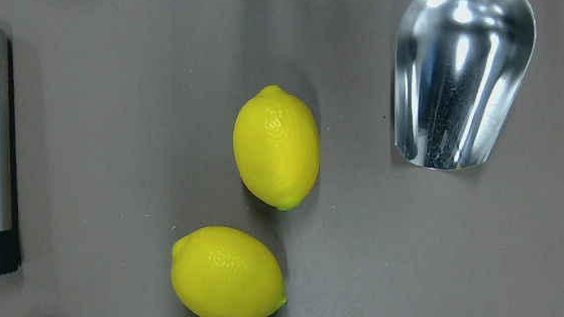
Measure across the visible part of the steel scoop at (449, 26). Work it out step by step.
Physical size ≈ 9.4 cm
Edge pixels: (406, 9), (529, 59)
Apparent size = √((529 - 406)² + (59 - 9)²) = 133 px
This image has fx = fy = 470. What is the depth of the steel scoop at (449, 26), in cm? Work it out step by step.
Distance from the camera = focal length × physical size / apparent size = 470 × 9.4 / 133 = 33.2 cm
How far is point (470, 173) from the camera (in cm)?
37.2
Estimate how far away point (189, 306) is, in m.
0.34
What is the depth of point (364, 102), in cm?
38.1
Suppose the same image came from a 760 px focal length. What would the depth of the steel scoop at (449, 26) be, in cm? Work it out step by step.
Distance from the camera = focal length × physical size / apparent size = 760 × 9.4 / 133 = 53.7 cm
